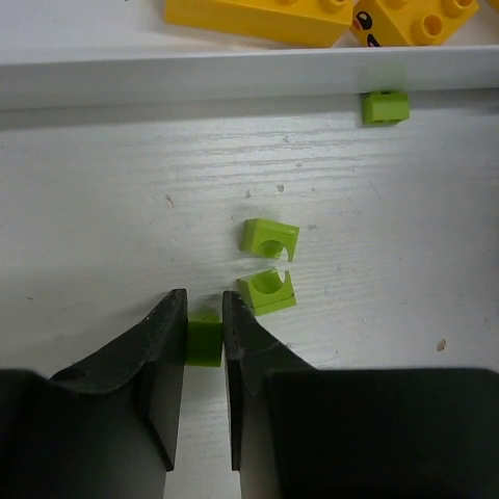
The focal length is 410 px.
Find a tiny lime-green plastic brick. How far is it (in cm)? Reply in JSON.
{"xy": [264, 239], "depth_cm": 14.3}
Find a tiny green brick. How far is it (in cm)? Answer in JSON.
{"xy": [385, 108], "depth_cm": 15.8}
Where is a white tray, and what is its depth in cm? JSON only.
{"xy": [18, 52], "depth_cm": 13.8}
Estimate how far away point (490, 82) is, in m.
0.16
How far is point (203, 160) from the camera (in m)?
0.15
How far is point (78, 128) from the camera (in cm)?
14.4
